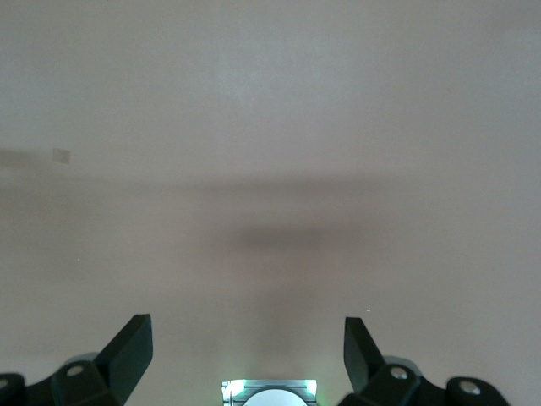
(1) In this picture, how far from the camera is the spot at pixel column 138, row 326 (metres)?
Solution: 0.135m
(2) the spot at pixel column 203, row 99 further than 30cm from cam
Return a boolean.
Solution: true
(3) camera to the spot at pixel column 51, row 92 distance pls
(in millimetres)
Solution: 535mm
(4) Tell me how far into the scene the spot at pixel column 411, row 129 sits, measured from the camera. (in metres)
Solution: 0.543m
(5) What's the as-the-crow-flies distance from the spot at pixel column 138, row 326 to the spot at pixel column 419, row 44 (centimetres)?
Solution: 56.0cm
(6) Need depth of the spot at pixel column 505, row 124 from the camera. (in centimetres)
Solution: 53.9cm
